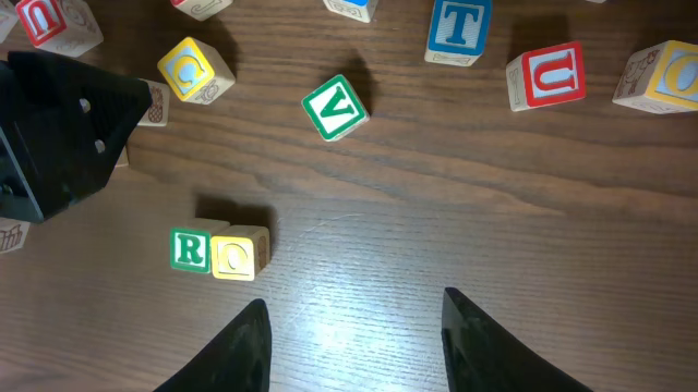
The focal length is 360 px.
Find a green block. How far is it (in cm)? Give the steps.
Location: (333, 107)
Endpoints: (321, 86), (350, 132)
Span in pixels = √((350 − 321)² + (132 − 86)²) = 54 px
True span ≈ 3.2 cm
Depth = focal length × true span / span in pixels = 360 × 3.2 / 54 = 21.3 cm
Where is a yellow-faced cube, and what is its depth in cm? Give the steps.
Location: (194, 70)
Endpoints: (173, 90), (219, 54)
Span in pixels = √((219 − 173)² + (90 − 54)²) = 58 px
True span ≈ 3.8 cm
Depth = focal length × true span / span in pixels = 360 × 3.8 / 58 = 23.6 cm
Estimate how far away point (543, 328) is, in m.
0.241
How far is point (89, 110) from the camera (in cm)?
18.0
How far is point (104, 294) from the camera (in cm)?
29.5
